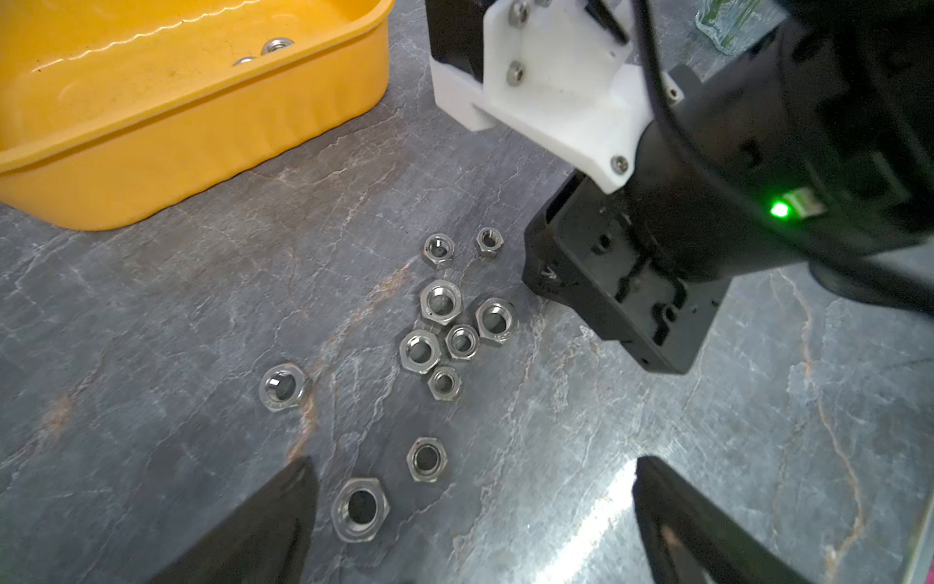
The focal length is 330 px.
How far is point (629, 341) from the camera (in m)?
0.120
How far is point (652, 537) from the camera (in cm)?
8.5
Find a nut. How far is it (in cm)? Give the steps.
Pixel: (361, 503)
Opposite edges: (331, 510), (389, 510)
Size in pixels = 389 - 331 = 58 px
Real size ≈ 2.8 cm
Depth = focal length * real size / size in pixels = 330 * 2.8 / 58 = 15.9 cm
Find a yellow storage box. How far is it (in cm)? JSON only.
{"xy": [134, 116], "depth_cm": 14.3}
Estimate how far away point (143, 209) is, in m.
0.183
